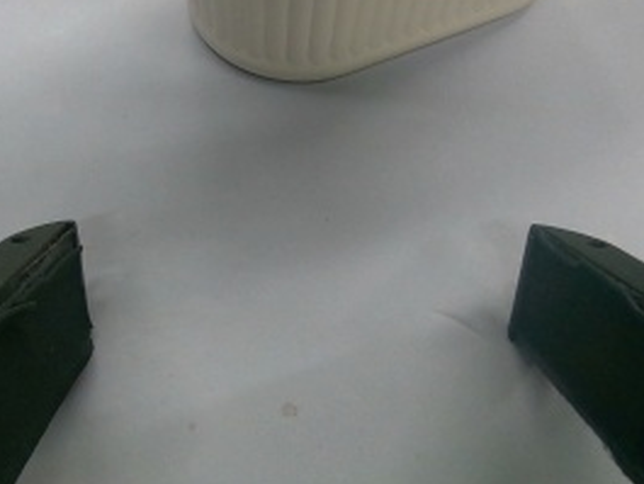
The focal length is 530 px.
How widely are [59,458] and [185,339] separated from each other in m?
0.030

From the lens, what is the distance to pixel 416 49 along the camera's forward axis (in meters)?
0.138

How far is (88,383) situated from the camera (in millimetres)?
94

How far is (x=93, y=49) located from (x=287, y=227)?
0.069 meters

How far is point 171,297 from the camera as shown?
10.3 centimetres

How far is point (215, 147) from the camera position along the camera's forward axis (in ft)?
0.391

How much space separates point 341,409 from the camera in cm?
9.7

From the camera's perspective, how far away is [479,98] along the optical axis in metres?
0.133

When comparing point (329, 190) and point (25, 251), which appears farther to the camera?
point (329, 190)

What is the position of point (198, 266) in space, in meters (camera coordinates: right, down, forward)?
(-0.026, 0.005, 0.106)

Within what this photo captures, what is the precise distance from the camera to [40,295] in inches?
2.77

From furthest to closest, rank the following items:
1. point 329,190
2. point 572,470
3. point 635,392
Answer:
point 329,190
point 572,470
point 635,392

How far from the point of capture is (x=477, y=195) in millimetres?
121

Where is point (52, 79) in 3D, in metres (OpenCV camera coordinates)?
(-0.066, -0.040, 0.123)

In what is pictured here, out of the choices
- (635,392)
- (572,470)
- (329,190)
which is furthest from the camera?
(329,190)

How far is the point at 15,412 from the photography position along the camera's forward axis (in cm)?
6.4

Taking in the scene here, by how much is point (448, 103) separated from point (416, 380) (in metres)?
0.068

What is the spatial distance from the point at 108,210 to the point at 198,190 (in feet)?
0.065

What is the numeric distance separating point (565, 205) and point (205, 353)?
8.4cm

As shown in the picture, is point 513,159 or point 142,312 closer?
point 142,312

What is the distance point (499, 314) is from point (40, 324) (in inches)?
3.31

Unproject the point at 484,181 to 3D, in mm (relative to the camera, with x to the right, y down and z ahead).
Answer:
(36, -13, 122)
